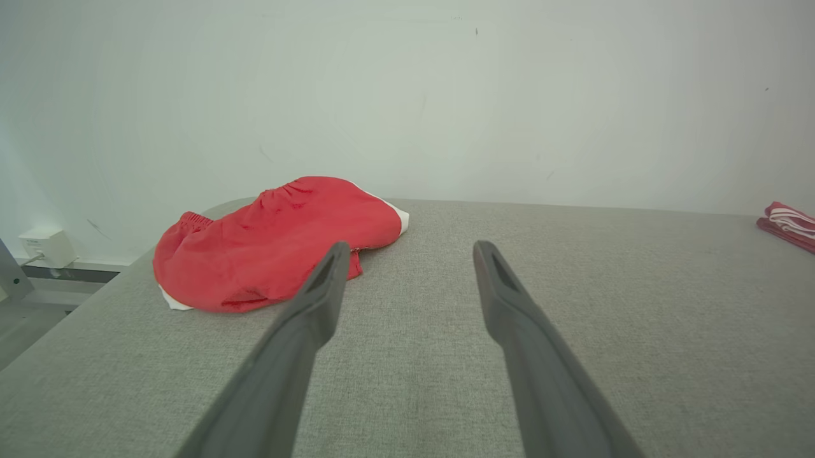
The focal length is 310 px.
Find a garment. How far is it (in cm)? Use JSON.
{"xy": [236, 261], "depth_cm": 27.0}
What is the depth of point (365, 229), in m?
0.315
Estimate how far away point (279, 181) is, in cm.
65.3
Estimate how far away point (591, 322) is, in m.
0.252
